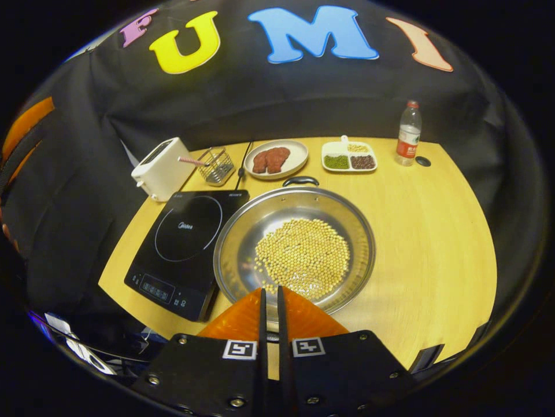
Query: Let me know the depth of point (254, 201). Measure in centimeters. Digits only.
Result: 37.0
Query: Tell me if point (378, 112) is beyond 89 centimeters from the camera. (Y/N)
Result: N
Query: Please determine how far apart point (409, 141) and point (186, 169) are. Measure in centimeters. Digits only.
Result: 73.4
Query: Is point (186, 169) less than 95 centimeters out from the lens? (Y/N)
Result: Y
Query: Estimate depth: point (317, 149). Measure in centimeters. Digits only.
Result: 59.6
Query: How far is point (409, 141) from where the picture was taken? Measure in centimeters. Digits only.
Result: 37.5
